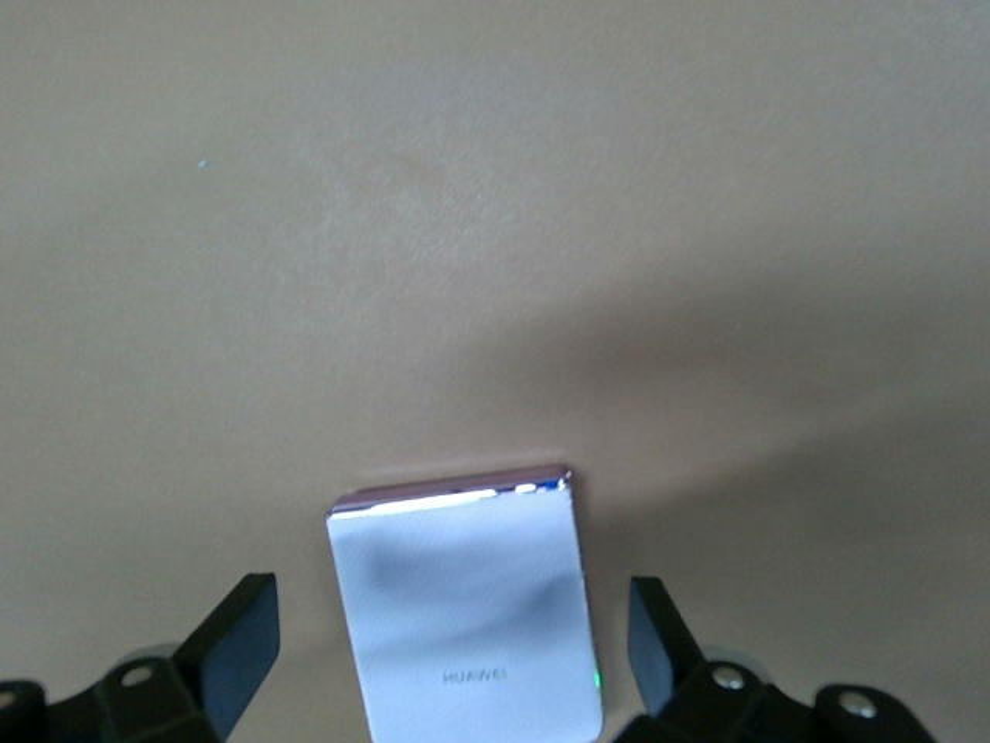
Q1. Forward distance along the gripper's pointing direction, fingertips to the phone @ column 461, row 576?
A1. 0.015 meters from the fingertips.

